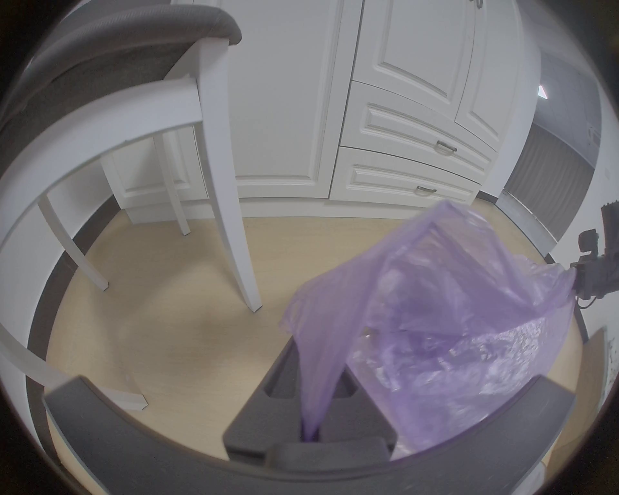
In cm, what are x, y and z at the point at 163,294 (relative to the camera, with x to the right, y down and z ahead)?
(-36.4, 11.4, 32.8)

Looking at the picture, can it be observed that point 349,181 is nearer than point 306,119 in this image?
No

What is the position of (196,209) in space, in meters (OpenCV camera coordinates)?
(-0.393, -0.136, 0.506)

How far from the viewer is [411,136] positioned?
413mm

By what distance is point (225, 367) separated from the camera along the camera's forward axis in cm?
25.2

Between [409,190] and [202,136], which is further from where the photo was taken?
[409,190]

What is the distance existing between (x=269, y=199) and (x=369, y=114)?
15.66 inches

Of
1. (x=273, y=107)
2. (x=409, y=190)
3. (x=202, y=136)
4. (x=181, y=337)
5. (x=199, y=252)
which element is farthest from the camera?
(x=409, y=190)

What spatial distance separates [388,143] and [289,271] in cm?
47.8

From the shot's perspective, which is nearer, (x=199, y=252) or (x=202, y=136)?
(x=202, y=136)

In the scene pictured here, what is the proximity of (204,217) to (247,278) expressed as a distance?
1.390ft

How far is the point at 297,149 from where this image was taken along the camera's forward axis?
0.424 metres

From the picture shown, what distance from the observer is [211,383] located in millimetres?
227

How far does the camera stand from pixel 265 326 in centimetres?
32.2

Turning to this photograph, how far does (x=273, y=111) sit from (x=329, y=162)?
0.213 m

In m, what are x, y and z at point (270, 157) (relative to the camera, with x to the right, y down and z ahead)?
(-0.109, -0.257, 0.429)

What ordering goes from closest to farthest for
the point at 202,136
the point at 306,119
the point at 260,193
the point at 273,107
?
the point at 202,136, the point at 273,107, the point at 306,119, the point at 260,193

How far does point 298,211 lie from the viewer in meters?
0.589

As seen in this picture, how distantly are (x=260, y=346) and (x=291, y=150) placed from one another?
0.486 m

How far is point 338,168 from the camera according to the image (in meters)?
0.479

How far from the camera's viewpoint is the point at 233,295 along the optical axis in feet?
1.187

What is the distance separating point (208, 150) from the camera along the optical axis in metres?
0.119

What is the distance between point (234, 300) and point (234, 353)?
11.8 centimetres
